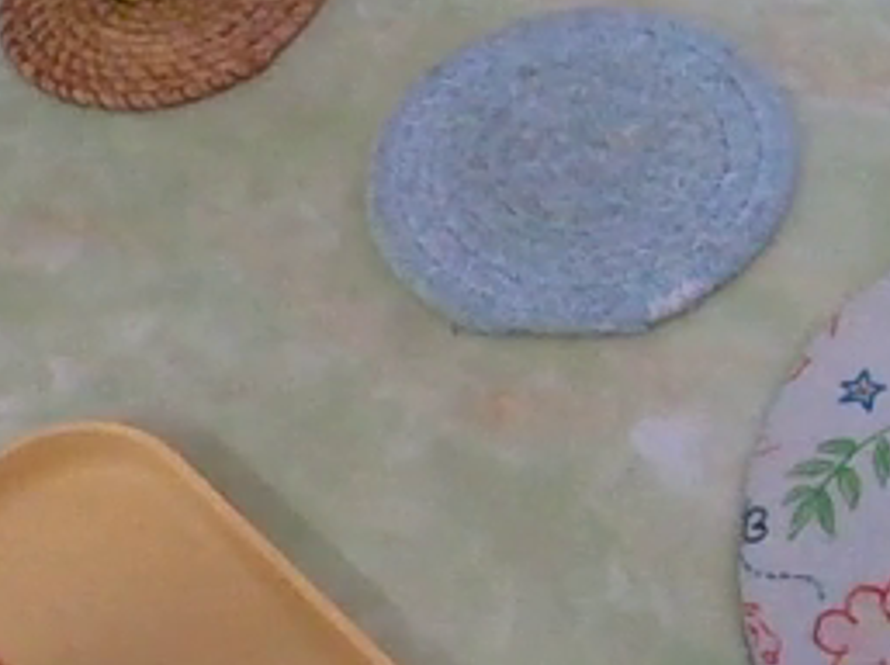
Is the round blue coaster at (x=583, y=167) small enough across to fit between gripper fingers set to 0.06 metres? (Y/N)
N
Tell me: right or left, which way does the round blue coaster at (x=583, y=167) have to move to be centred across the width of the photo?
left
